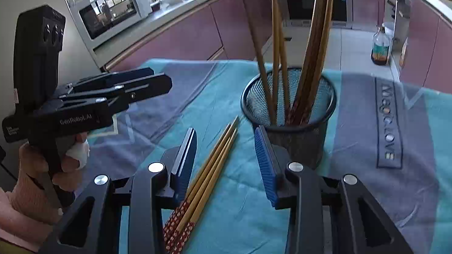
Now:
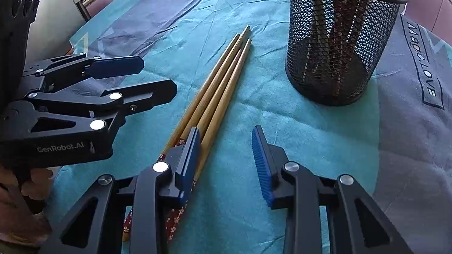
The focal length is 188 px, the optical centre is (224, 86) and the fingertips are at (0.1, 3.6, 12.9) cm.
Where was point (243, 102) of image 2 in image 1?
[227, 177]
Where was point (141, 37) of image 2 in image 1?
[160, 119]
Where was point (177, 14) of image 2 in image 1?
[187, 99]
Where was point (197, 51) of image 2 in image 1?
[201, 137]
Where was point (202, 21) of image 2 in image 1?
[206, 108]
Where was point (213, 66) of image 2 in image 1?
[211, 150]
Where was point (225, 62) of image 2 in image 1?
[219, 147]
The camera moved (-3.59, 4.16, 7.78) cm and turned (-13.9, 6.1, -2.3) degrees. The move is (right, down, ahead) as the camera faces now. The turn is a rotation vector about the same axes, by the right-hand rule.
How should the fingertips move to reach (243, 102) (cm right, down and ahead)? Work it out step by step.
Same point in image 1: (227, 177)
Lens distortion: small
Without the rotation = (227, 177) rotated by (13.9, -6.1, 2.3) degrees = (205, 126)
Disparity in x = 205 − 243 = -38 px
Pixels from centre = 205 − 224 = -19 px
Depth = (focal length × move right − pixels from centre × move ahead) / disparity = (188 × (-3.59) − (-19) × 7.78) / (-38) = (-674.92 − (-147.82)) / (-38) = -527.1 / (-38) = 13.9 cm
Right of the camera = (x − centre x) × depth / focal length = (243 − 224) × 13.9 / 188 = 1.4 cm
Down from the camera = (y − centre y) × depth / focal length = (102 − 86) × 13.9 / 188 = 1.2 cm
From the fingertips = (right, down, depth) − fingertips = (1.4, 1.2, 13.9) − (0.1, 3.6, 12.9) = (1.3, -2.4, 1.0) cm
Would closing now pinch that exact spot? no
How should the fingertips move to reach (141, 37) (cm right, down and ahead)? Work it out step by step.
Same point in image 1: (160, 119)
Lens distortion: too large to triangulate
Estimated depth ≈ 22.4 cm
Right of the camera ≈ -11.0 cm
Down from the camera ≈ -6.5 cm
From the fingertips = (right, down, depth) − fingertips = (-11.0, -6.5, 22.4) − (0.1, 3.6, 12.9) = (-11.1, -10.1, 9.5) cm
Would closing now pinch that exact spot? no
